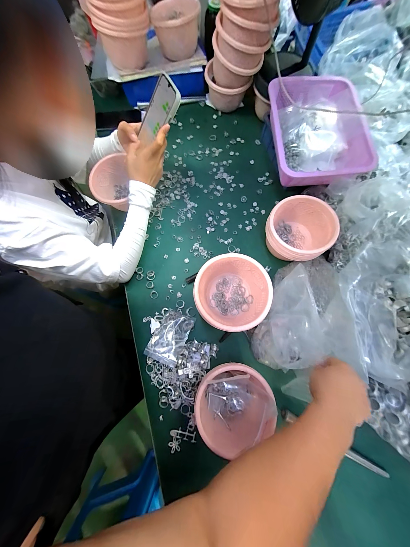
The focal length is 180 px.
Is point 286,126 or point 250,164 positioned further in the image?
point 250,164

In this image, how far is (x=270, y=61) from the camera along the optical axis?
568mm

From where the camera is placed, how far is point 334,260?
48.3cm

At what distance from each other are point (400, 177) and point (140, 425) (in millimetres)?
1556

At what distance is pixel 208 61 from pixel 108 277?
0.767 m

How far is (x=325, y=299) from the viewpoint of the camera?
0.443 m

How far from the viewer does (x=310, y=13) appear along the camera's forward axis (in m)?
0.415

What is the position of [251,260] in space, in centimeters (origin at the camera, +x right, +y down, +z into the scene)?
(9.4, -2.6, 36.8)

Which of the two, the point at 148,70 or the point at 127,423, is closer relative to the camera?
the point at 148,70

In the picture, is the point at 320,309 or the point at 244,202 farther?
the point at 244,202

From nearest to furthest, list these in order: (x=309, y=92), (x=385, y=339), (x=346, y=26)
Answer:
1. (x=385, y=339)
2. (x=309, y=92)
3. (x=346, y=26)

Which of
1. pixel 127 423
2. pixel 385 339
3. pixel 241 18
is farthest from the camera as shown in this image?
pixel 127 423

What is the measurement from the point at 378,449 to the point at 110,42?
48.82 inches

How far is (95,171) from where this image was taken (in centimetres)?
48.2

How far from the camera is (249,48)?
0.478 meters

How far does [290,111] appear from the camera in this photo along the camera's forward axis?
509 millimetres

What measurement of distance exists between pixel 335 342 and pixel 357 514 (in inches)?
13.60

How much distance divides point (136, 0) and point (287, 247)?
0.732 metres

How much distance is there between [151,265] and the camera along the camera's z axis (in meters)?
0.511

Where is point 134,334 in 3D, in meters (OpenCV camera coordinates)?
(-0.178, 0.156, 0.464)

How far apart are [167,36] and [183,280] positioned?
737mm

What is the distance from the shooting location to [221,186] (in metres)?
0.579

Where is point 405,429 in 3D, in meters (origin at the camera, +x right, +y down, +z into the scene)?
(0.388, 0.303, 0.355)
